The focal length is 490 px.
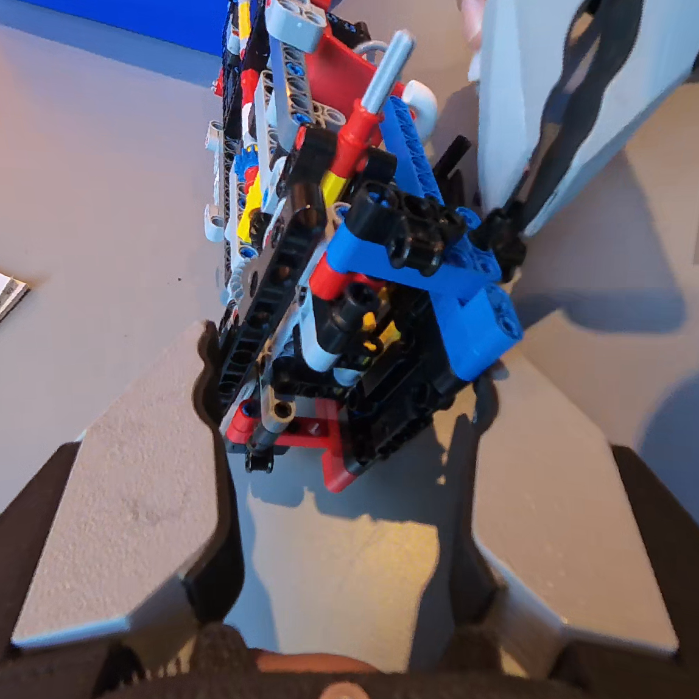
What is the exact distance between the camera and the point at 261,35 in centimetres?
16.6

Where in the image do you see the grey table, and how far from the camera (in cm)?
(18,143), 28.9 cm

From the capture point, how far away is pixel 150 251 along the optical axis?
23.7 centimetres

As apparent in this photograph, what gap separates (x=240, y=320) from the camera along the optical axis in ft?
0.388

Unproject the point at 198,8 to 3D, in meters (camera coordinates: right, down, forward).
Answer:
(-0.089, -0.198, 0.298)

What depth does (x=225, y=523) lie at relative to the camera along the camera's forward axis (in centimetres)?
7.3

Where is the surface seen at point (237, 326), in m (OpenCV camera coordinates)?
(-0.027, -0.005, 0.120)

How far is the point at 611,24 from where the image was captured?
15.5cm

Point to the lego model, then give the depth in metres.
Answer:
[321,231], 0.103 metres

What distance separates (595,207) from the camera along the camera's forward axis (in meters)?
0.235

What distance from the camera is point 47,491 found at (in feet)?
0.258

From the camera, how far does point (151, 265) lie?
0.761 feet
